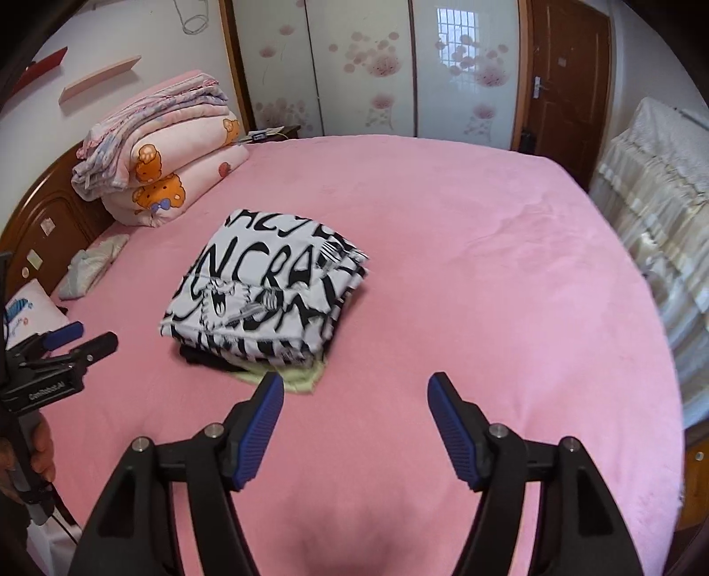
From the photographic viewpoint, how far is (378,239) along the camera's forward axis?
1.899ft

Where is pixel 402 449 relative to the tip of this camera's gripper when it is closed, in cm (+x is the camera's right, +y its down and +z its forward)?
(5.6, 14.1, 17.2)

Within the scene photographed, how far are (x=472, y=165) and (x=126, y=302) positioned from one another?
118.7cm

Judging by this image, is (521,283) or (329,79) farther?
(329,79)

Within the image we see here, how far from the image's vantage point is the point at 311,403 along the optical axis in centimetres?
35.2

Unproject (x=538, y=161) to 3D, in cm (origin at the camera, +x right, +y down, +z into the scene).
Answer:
(82.3, -64.6, 89.5)

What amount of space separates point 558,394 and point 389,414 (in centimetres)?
26.0

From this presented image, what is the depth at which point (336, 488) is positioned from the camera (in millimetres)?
274

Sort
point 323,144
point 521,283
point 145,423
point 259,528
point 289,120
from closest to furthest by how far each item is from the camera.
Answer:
point 259,528, point 145,423, point 521,283, point 323,144, point 289,120

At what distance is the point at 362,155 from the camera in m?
0.935

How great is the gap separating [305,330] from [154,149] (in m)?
0.848

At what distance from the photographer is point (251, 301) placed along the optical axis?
14.91 inches

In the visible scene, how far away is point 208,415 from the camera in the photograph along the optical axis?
1.128ft

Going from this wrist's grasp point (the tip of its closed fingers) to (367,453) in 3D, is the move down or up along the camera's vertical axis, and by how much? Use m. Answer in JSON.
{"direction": "down", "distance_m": 0.146}

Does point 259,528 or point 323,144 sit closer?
point 259,528

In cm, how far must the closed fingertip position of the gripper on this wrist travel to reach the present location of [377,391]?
24.5

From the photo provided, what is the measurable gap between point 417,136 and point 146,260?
1734mm

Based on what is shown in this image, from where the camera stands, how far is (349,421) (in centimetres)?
33.2

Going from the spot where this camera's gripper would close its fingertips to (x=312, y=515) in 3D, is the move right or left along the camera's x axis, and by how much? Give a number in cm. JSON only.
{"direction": "left", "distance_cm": 5.2}

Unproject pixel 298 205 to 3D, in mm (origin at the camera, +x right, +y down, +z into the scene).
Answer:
(-159, -279, 717)

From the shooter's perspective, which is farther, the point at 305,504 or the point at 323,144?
the point at 323,144

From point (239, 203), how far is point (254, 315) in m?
0.599

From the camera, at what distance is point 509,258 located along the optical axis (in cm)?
50.2

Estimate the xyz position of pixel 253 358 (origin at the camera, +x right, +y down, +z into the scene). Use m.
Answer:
(-0.143, 0.074, 0.359)

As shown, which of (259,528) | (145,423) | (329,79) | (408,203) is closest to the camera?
(259,528)

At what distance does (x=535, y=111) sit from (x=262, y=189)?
2.315 m

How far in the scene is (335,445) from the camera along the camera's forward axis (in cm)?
31.2
